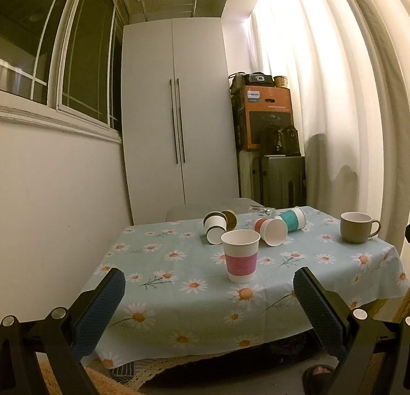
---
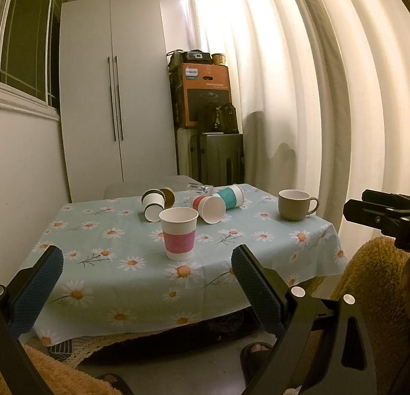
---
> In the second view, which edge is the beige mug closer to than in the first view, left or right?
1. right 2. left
2. left
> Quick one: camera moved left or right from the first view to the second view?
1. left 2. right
2. right
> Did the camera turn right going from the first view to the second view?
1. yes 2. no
1. yes
